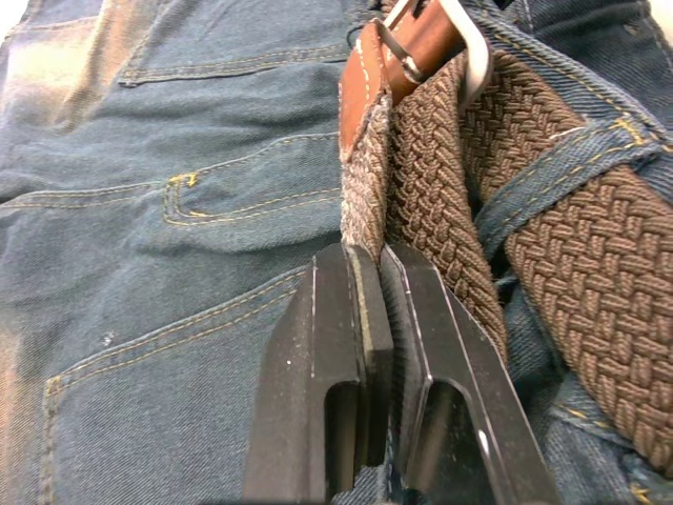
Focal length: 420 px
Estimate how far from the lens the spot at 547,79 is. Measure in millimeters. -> It's 114 mm away.
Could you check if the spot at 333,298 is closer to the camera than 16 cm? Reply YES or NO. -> YES
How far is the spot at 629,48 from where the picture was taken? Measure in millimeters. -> It's about 141 mm away.
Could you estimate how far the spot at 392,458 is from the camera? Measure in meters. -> Maybe 0.074 m.
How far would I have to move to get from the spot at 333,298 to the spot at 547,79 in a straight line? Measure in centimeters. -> Best guess: 9.2 cm.
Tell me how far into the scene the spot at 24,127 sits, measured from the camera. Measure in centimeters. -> It's 28.2 cm away.
